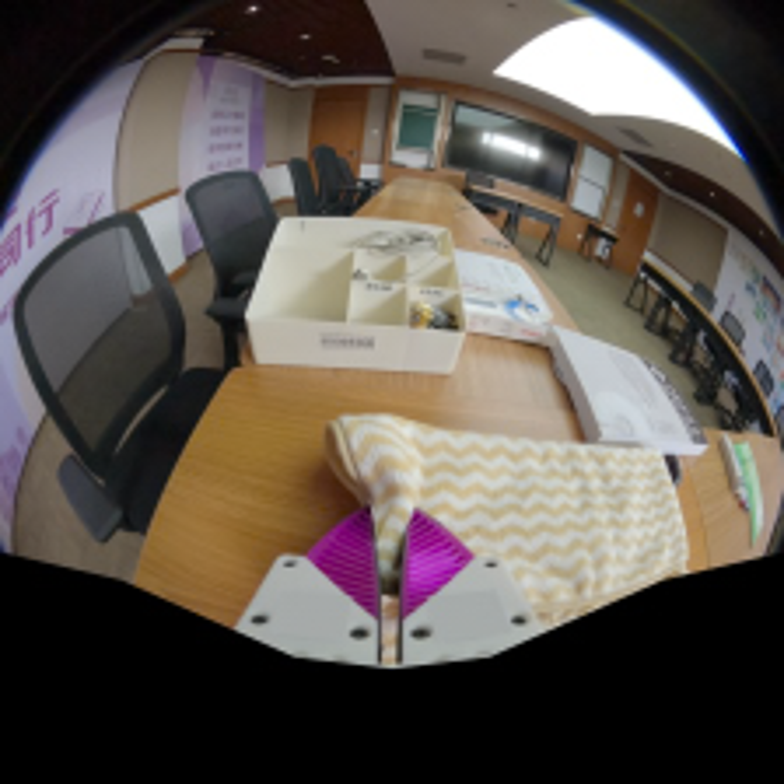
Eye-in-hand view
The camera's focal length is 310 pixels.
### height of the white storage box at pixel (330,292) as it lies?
0.106 meters

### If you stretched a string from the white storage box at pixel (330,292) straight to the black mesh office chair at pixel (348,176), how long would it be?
2.595 meters

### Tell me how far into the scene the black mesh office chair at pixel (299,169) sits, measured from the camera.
1.224 meters

